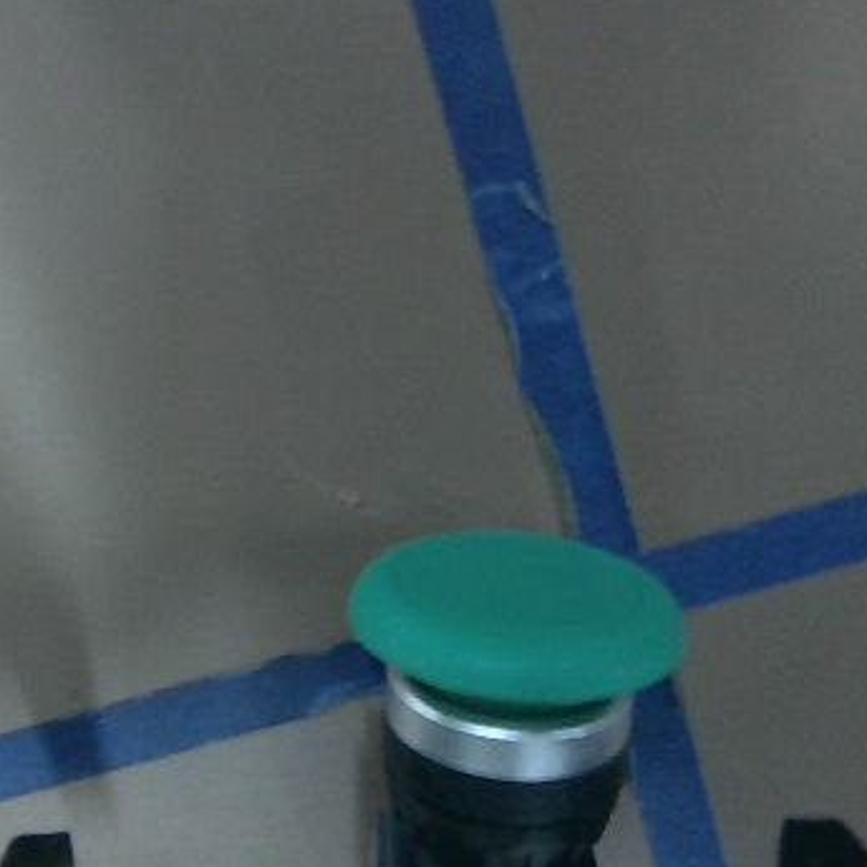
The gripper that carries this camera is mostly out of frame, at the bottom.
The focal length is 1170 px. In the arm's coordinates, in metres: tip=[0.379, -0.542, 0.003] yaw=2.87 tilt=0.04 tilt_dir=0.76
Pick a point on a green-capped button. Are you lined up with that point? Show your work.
Green-capped button: pixel (502, 618)
Going straight down, the gripper lands at: (417, 854)
Error right in the picture: about 0.008 m
Error up in the picture: about 0.041 m
Picture right, in the arm's axes = (cos(yaw), sin(yaw)) = (cos(2.87), sin(2.87)) = (-0.963, 0.268)
Picture up, in the arm's axes = (-sin(yaw), cos(yaw)) = (-0.268, -0.963)
Move = error right * picture right + error up * picture up = 0.008 * (-0.963, 0.268) + 0.041 * (-0.268, -0.963) = (-0.019, -0.037) m
Target = tip + move = (0.379, -0.542) + (-0.019, -0.037) = (0.360, -0.579) m
Distance to move = sqrt((-0.019)^2 + (-0.037)^2) = 0.042 m
Lined up (within 0.02 m)? 0.042 >= 0.02, so no
